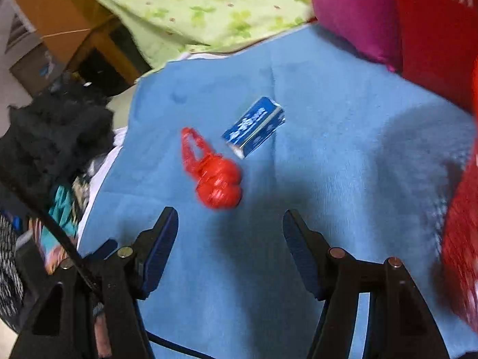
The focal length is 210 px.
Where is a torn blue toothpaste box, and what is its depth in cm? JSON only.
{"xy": [265, 115], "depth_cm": 27.1}
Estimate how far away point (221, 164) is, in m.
0.25
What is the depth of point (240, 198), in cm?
24.8
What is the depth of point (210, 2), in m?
0.70
